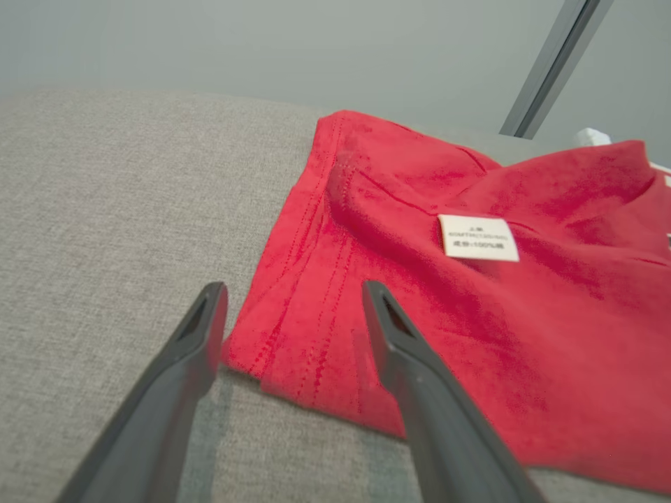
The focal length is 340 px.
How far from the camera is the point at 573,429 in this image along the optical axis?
0.111m

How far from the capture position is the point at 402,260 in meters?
0.143

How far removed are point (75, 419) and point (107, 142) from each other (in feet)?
0.594

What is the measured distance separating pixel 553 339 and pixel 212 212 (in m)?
0.154

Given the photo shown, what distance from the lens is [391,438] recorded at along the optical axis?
0.111 m

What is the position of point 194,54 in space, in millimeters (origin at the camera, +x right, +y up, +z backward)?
(-210, 294, -486)

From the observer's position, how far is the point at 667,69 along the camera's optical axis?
1.688 ft

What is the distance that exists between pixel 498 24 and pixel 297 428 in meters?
0.568

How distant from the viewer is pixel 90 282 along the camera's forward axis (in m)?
0.131

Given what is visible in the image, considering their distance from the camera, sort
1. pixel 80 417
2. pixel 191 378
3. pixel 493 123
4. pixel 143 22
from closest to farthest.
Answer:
1. pixel 191 378
2. pixel 80 417
3. pixel 143 22
4. pixel 493 123

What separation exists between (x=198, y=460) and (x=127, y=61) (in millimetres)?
600

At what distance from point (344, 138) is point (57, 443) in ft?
0.656

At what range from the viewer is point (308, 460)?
103 millimetres

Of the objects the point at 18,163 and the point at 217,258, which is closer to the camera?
the point at 217,258

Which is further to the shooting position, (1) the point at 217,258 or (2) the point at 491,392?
(1) the point at 217,258

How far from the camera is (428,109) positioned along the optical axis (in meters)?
0.554

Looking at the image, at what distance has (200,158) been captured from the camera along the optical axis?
20.6cm

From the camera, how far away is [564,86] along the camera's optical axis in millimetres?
543

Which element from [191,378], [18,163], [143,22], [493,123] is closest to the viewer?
[191,378]

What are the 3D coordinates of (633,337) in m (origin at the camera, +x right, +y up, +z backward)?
(0.114, -0.033, -0.139)

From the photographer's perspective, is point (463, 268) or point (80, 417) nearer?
point (80, 417)

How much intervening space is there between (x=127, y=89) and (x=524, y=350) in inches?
13.59

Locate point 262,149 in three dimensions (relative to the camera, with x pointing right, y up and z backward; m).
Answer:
(-0.049, 0.067, -0.224)
